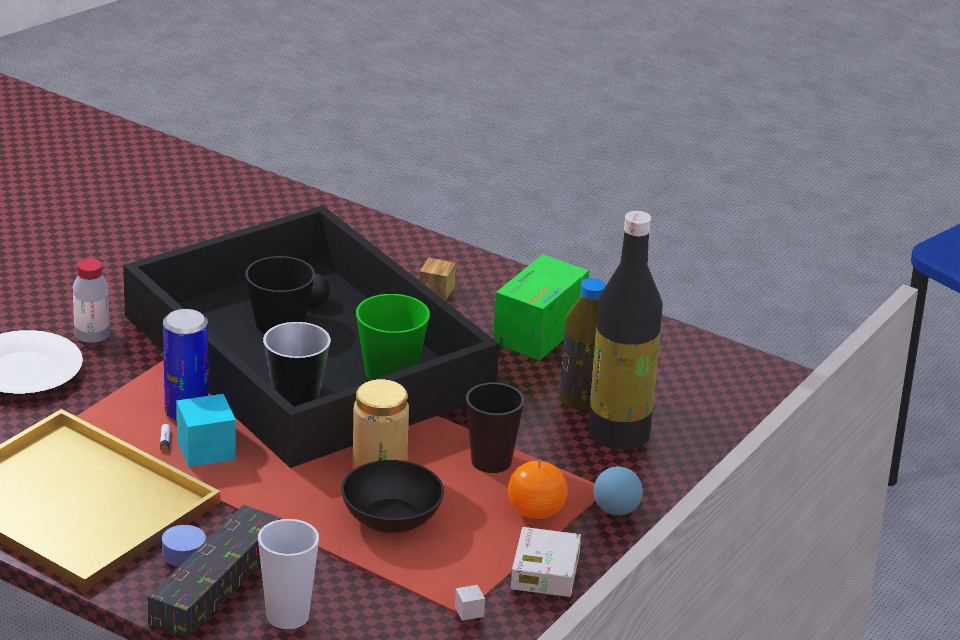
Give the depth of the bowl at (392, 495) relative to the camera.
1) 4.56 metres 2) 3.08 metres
2

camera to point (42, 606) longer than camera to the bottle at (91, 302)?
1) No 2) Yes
2

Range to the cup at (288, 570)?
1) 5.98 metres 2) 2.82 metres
2

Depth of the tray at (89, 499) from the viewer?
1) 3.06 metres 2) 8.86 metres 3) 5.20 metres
1

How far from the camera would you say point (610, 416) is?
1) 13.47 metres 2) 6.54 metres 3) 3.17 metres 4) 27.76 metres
3

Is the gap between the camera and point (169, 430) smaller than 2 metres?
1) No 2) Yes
1

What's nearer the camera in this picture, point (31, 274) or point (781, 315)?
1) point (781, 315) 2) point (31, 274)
2

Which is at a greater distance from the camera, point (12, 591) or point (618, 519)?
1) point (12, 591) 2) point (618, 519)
1

